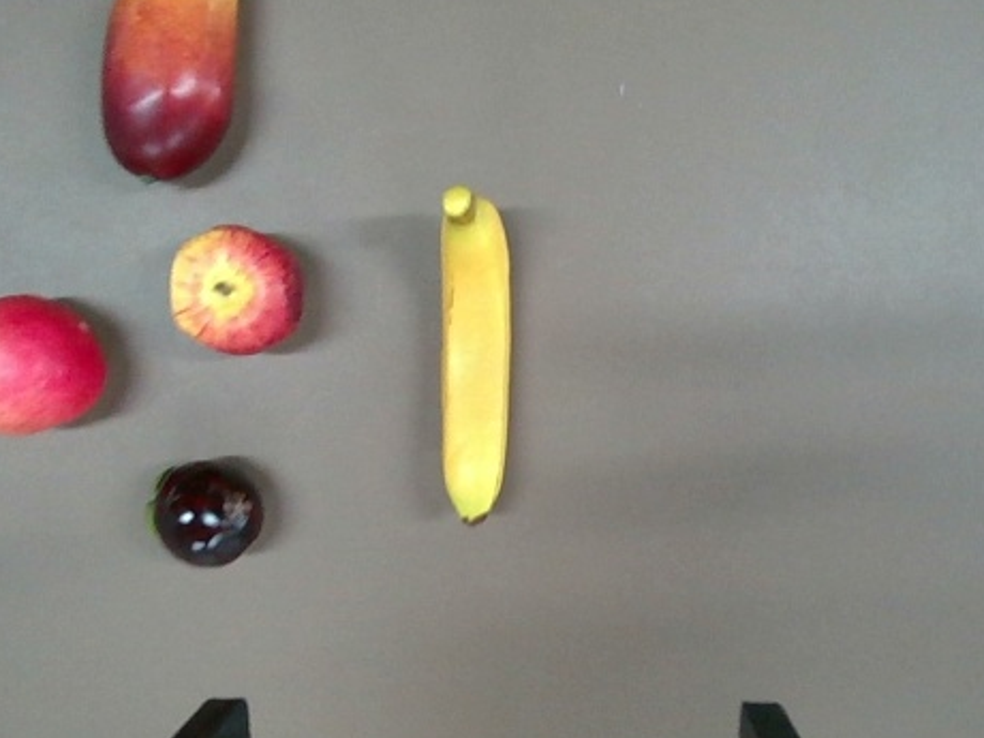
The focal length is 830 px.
### Which should a helper touch first if told to work through the objects from right to left in this photo, the banana or the apple?
The banana

### If you packed items into a bag while scanning the picture left to right, would the banana go in after the apple?
Yes

